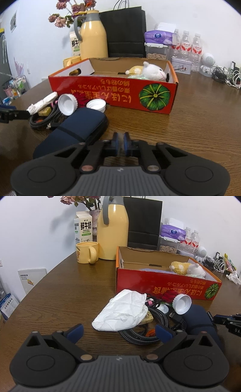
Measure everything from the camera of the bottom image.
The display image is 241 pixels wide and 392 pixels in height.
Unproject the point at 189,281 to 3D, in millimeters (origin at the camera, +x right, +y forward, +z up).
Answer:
(169, 235, 38)

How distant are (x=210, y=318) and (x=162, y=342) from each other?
0.13m

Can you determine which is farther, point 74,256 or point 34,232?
point 34,232

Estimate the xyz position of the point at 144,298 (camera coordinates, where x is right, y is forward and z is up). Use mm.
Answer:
(48, 214, -4)

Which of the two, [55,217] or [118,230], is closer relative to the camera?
[118,230]

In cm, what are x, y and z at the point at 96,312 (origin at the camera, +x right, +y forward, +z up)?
(-4.7, 22.4, -3.1)

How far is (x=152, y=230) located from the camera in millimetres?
495

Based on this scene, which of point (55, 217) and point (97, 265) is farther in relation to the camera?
point (55, 217)

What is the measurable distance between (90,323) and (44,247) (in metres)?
0.82

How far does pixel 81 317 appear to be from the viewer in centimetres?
20.8

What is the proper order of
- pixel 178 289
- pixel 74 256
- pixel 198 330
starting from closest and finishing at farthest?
pixel 198 330
pixel 178 289
pixel 74 256

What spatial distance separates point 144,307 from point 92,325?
0.10 metres

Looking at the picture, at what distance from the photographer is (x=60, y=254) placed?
2.304 ft

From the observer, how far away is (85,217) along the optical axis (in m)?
0.42

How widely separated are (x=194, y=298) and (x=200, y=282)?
0.06 meters

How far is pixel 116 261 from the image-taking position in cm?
25.4

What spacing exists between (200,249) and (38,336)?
86.2 centimetres

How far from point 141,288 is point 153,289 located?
0.03 meters

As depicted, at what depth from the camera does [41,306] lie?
0.22 m

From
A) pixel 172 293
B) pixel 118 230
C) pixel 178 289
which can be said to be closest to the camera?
pixel 172 293

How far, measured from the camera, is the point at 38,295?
9.94 inches

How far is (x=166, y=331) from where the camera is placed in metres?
0.11

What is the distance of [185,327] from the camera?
18.1 cm
